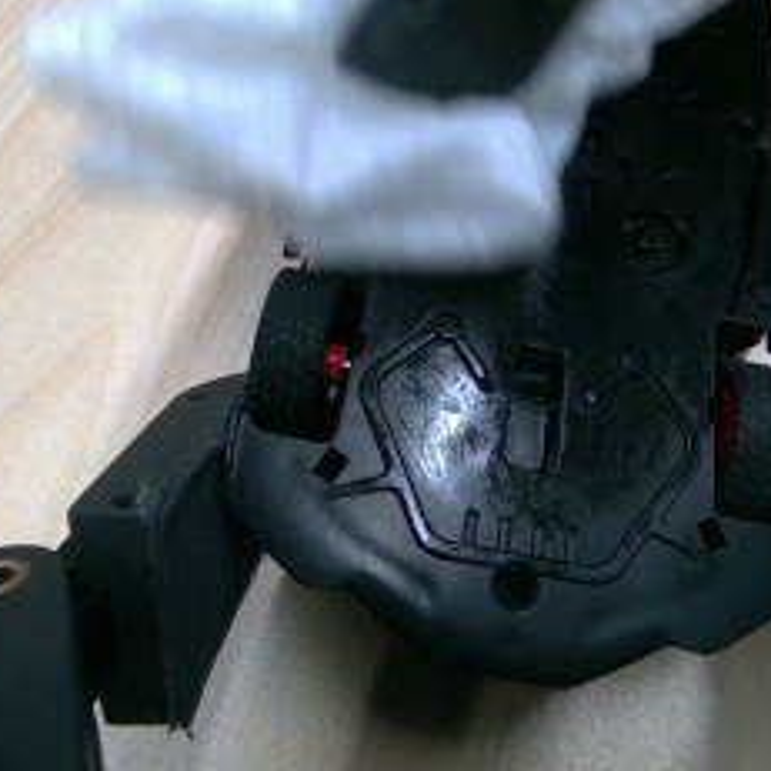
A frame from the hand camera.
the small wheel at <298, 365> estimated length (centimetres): 1.9
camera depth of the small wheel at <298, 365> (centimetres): 7.9
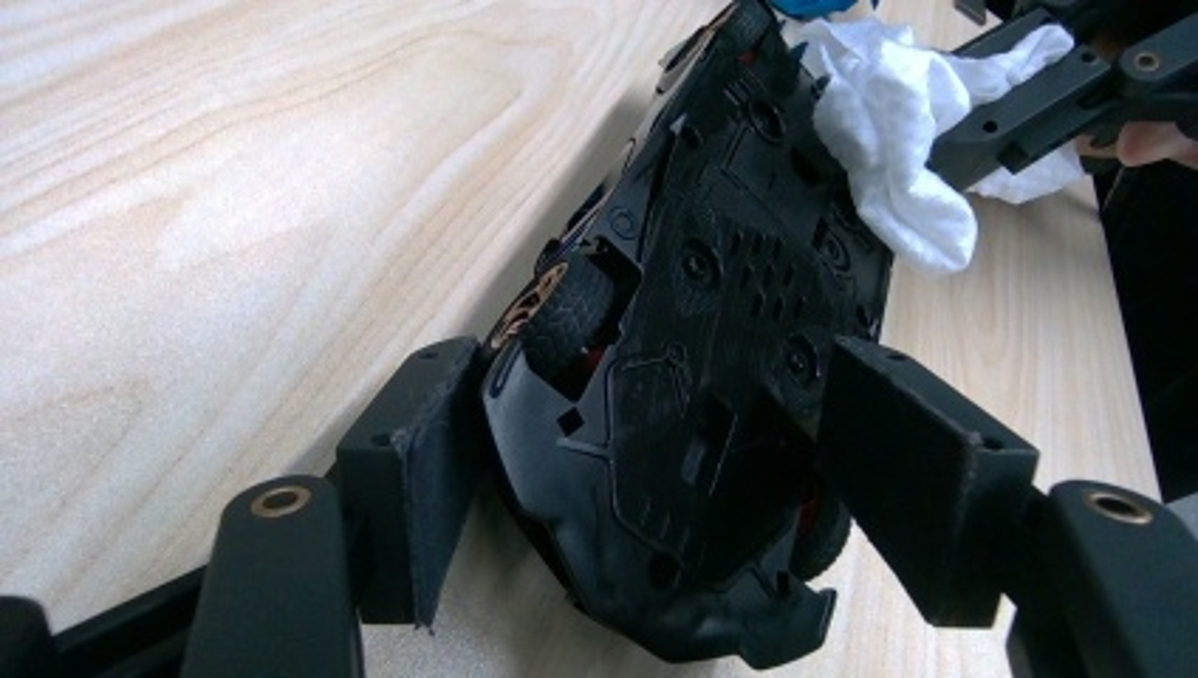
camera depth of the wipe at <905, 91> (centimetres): 11.7
